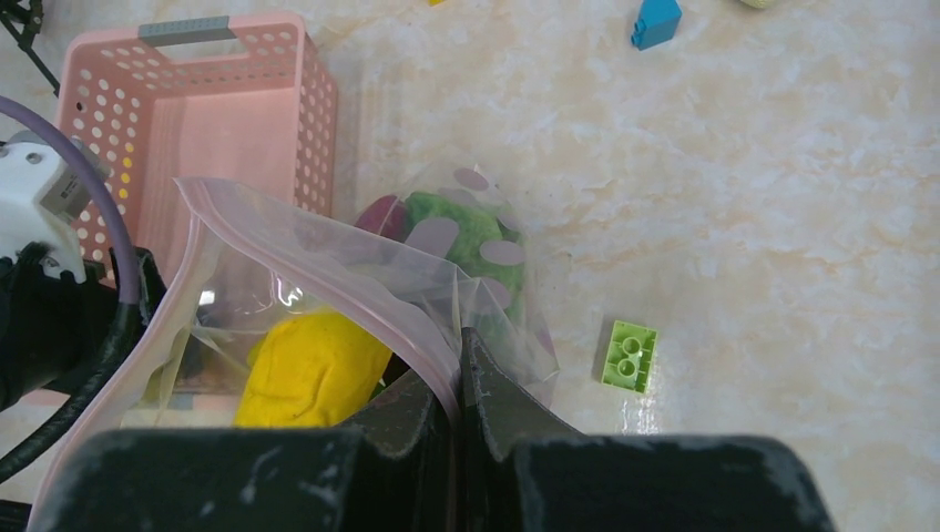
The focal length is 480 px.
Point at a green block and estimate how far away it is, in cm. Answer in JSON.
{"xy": [627, 365], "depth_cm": 35.2}
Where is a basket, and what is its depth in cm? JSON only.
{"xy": [226, 116], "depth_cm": 45.3}
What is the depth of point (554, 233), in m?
0.389
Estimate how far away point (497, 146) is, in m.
0.409
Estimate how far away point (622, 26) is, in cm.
41.1
